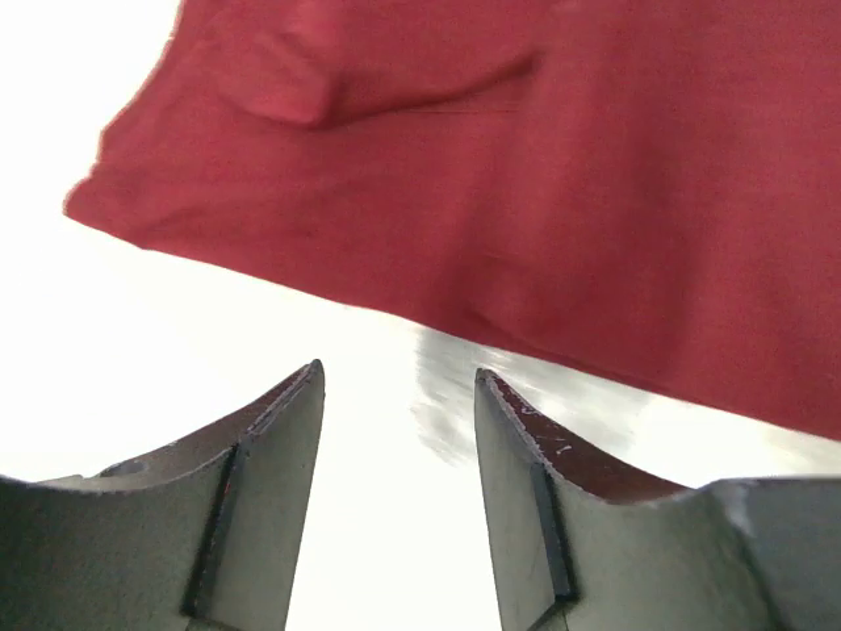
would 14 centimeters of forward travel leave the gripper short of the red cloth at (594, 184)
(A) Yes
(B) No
B
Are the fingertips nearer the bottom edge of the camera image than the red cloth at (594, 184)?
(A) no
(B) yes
B
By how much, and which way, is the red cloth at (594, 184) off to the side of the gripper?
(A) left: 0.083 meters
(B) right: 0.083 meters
B
